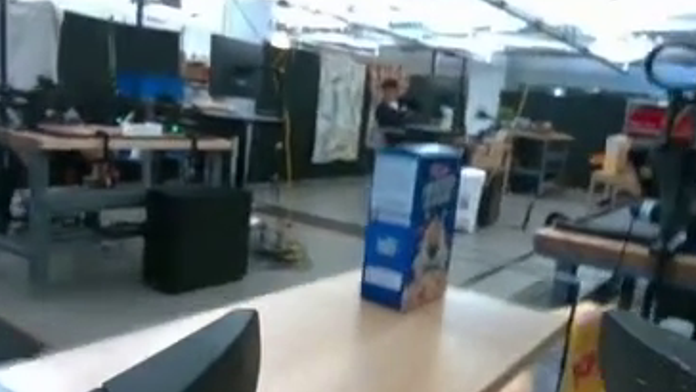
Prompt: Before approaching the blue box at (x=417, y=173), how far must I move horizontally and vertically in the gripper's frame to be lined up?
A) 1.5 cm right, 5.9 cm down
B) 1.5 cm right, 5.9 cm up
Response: A

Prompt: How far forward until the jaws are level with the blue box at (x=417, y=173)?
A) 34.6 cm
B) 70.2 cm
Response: A

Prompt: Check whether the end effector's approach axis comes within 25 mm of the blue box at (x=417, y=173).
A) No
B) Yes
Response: A

